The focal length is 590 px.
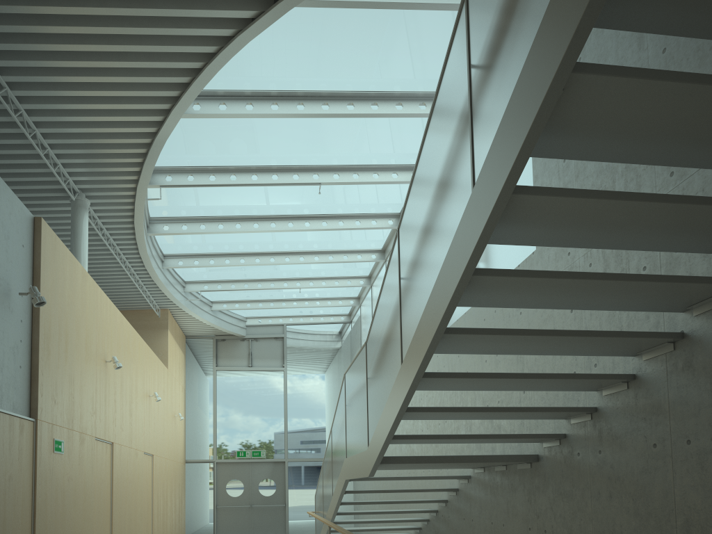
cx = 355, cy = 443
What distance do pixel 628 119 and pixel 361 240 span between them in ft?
32.8

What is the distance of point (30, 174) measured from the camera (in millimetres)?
7343

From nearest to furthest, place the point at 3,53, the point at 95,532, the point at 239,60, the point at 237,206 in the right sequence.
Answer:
1. the point at 3,53
2. the point at 239,60
3. the point at 95,532
4. the point at 237,206

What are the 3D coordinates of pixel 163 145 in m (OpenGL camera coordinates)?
(-2.23, 3.45, -6.84)

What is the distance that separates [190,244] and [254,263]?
4.29 ft

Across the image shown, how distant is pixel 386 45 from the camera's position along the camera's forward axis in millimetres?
6264

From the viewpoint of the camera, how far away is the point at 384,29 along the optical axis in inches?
237

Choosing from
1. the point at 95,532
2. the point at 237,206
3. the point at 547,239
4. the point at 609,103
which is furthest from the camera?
the point at 237,206

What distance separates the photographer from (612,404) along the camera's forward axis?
4.25 meters

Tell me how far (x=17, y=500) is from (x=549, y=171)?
561 cm

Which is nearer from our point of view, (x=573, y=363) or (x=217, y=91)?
(x=573, y=363)

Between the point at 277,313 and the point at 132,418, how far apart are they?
25.1ft

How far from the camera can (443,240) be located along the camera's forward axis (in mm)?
3076

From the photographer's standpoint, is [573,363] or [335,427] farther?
[335,427]

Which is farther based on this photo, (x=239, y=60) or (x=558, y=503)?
(x=239, y=60)

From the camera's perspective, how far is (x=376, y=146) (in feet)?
27.1

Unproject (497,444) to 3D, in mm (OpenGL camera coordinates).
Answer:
(1528, -9, -6379)

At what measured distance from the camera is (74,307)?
6996 mm

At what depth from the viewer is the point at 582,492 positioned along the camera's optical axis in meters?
4.67

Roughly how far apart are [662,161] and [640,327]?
166cm

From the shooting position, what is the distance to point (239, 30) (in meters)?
5.21

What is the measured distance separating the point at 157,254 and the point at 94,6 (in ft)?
21.8

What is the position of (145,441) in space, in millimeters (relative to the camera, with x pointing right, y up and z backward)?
(-3923, 49, -11017)
